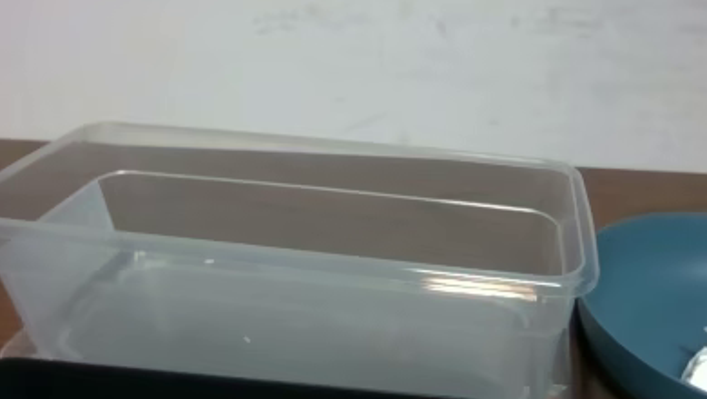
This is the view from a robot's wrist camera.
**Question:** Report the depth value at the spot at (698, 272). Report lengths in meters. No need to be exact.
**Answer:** 0.39

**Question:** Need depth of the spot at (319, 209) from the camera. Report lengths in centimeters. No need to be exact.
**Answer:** 40

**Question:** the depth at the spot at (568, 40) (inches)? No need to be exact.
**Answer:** 22

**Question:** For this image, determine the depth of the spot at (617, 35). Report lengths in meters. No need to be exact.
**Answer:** 0.54

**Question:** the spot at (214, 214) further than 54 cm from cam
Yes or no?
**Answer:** No.

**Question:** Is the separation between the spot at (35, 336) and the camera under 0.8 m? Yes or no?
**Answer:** Yes.

